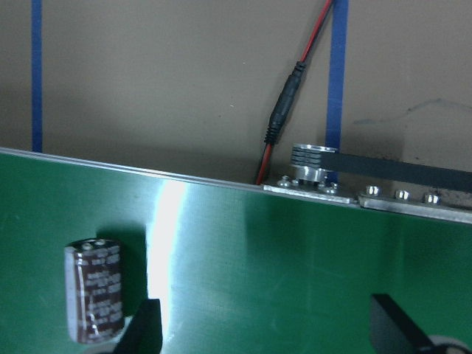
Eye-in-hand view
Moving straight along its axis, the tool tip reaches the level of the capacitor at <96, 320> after 3 centimeters.
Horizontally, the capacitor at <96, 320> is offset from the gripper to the left.
